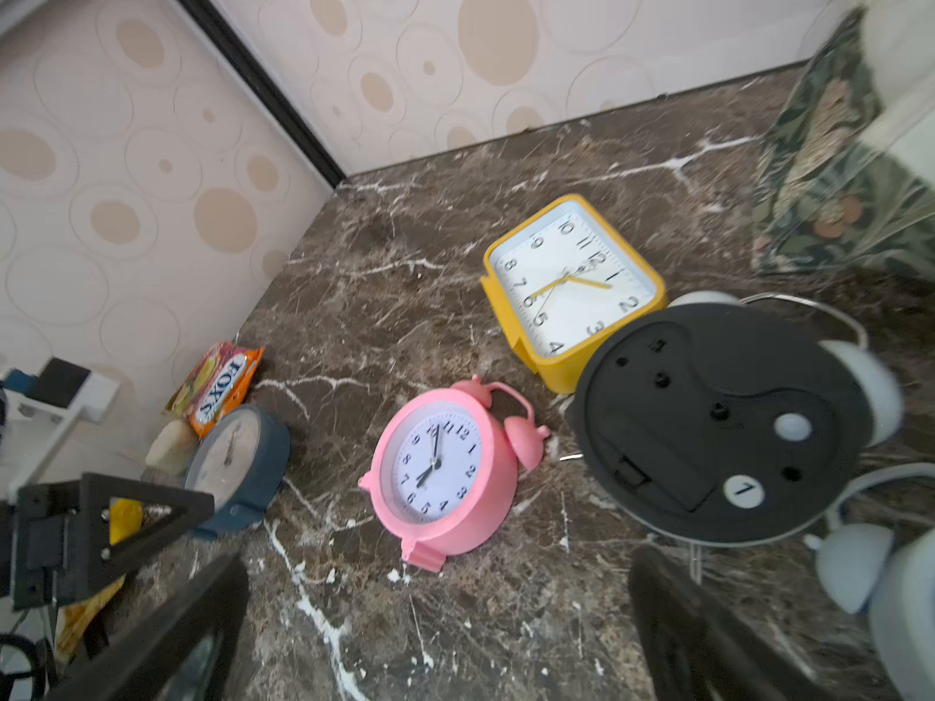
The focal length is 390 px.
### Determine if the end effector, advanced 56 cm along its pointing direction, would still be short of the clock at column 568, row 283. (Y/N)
N

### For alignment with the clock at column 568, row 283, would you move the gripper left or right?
Right, that's it.

